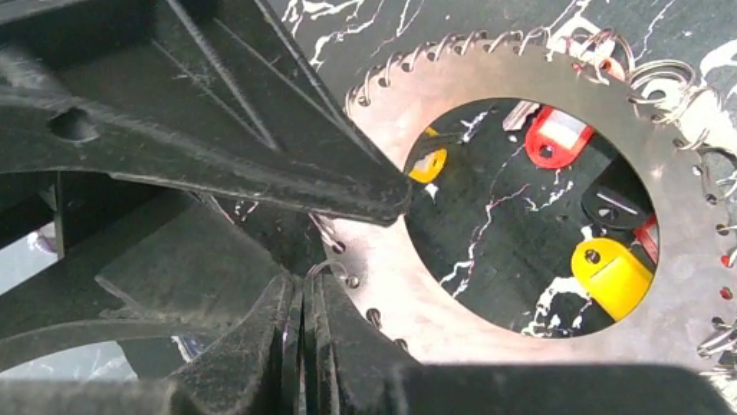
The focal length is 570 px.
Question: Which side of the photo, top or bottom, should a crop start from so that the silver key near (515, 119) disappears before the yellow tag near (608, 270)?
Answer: Top

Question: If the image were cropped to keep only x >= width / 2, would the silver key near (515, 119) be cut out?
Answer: No

